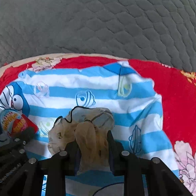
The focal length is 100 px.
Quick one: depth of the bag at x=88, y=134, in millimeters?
about 101 mm
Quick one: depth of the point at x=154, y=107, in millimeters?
about 113 mm
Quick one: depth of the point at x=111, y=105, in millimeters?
about 169 mm
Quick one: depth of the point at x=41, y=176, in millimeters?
about 55 mm
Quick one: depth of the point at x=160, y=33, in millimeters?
about 267 mm
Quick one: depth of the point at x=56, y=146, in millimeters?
about 110 mm
